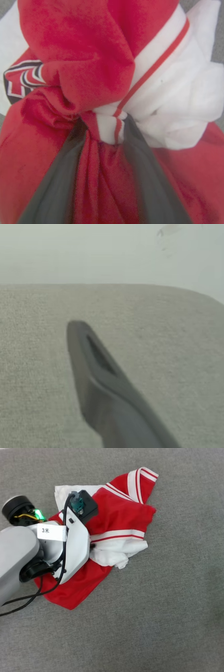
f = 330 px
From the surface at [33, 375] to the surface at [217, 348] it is 0.19 meters.
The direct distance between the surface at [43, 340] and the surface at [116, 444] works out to 0.24 meters.
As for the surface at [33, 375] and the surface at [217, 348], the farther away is the surface at [217, 348].
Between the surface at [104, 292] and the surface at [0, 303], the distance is 0.14 meters.
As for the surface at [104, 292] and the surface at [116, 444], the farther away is the surface at [104, 292].
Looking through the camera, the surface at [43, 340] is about 0.31 meters away.
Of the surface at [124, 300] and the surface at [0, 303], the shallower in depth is the surface at [0, 303].
